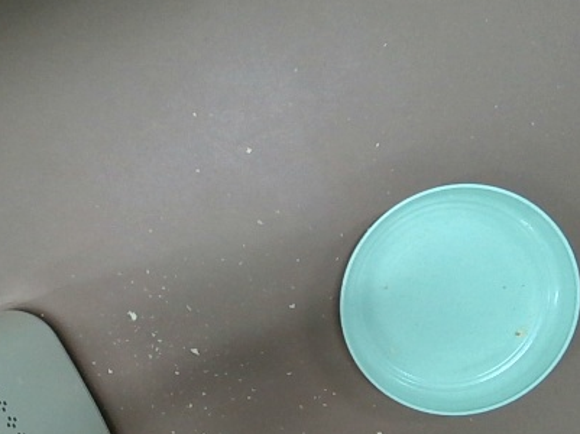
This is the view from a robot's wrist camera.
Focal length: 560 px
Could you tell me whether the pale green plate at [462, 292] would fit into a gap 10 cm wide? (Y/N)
N.

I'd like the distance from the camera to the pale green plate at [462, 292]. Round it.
Close to 0.48 m.

